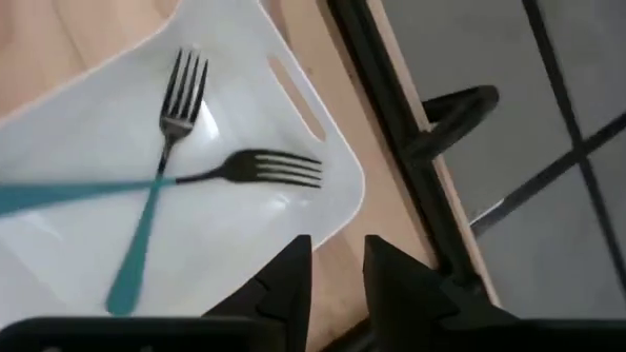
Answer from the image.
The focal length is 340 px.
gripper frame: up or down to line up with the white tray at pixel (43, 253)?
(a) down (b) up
a
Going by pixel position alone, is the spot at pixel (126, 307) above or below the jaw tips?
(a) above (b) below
b
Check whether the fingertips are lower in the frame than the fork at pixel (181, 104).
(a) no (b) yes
b
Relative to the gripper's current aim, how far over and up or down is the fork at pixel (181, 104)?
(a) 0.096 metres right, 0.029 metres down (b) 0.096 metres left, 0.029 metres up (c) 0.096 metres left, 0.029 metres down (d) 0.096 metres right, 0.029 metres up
b
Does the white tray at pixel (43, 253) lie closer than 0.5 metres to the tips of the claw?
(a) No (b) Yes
b
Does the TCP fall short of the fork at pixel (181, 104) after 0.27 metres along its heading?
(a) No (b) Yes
a
